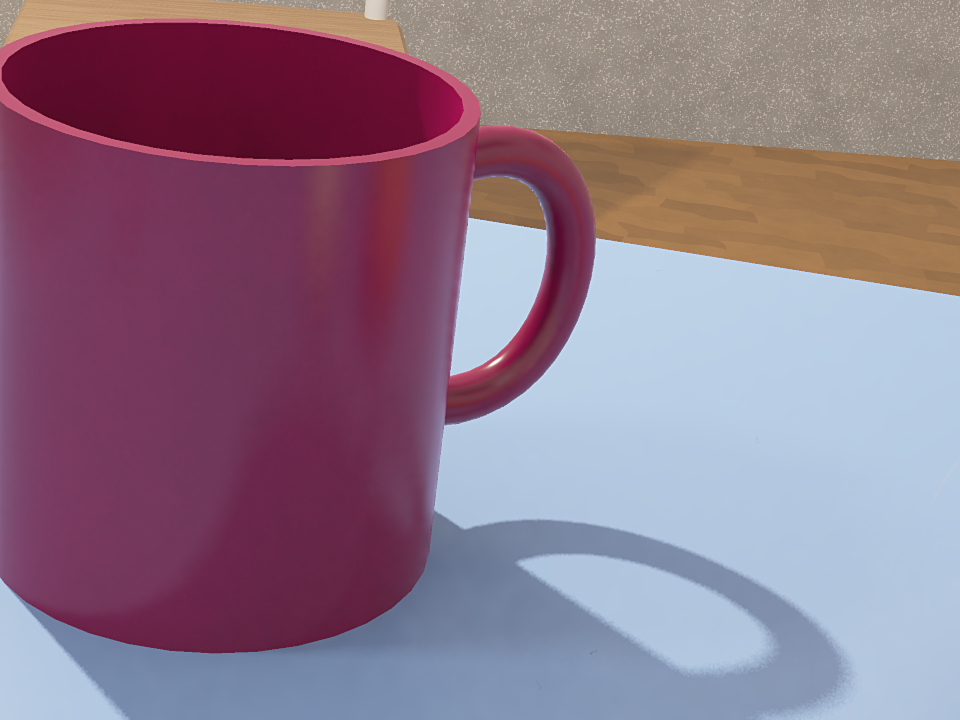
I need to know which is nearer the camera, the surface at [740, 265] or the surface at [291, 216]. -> The surface at [291, 216]
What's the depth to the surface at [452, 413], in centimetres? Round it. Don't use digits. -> Thirty-six centimetres
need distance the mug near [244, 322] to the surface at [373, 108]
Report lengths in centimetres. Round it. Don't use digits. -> Eight centimetres
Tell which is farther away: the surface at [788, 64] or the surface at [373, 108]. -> The surface at [788, 64]
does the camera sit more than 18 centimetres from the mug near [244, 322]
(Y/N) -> Y
